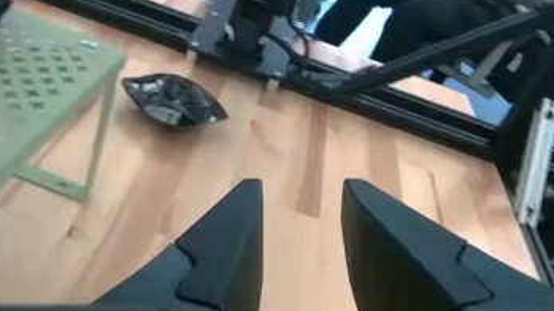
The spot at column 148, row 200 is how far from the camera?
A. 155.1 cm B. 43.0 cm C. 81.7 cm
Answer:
B
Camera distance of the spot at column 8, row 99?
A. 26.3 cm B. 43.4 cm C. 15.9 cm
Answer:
A
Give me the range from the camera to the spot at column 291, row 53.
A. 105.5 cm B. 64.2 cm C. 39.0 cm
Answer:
B
